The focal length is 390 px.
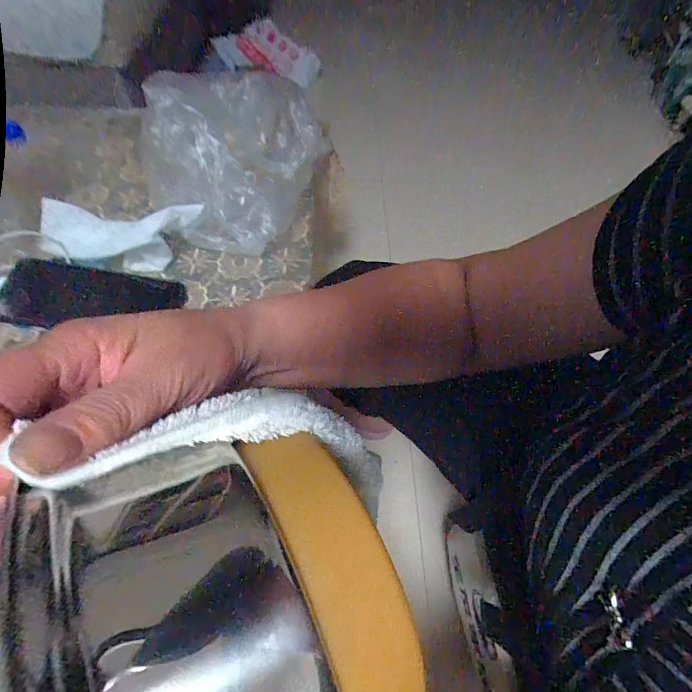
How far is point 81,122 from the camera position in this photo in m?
0.618

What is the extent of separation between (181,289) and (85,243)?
109mm

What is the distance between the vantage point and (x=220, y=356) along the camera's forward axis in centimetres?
18.3

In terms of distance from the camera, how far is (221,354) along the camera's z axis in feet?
0.602

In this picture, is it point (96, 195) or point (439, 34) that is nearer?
point (439, 34)

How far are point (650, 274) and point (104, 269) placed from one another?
1.557ft

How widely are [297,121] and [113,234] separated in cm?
25.5

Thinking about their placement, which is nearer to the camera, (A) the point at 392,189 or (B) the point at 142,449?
(B) the point at 142,449

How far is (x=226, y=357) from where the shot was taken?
18.6 cm

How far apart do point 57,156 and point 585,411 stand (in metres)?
0.728

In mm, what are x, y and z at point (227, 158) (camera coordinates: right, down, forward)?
(-134, -212, 442)

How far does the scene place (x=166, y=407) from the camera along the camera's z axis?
0.506 ft

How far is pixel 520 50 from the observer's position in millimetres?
285

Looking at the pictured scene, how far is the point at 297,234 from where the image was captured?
19.32 inches

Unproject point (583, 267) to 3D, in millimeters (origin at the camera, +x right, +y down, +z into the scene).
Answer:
(154, -51, 253)

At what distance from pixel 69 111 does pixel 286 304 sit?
66.3cm

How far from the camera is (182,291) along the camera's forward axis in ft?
1.452

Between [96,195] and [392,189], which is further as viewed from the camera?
[392,189]

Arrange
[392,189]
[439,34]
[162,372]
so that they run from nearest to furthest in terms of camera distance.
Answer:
[162,372], [439,34], [392,189]

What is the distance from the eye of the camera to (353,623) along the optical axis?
10.7 centimetres

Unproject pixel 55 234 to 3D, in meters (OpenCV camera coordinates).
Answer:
(-0.315, -0.121, 0.423)

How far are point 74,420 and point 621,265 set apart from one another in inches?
10.48

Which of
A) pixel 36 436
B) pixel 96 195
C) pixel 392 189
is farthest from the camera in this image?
pixel 392 189
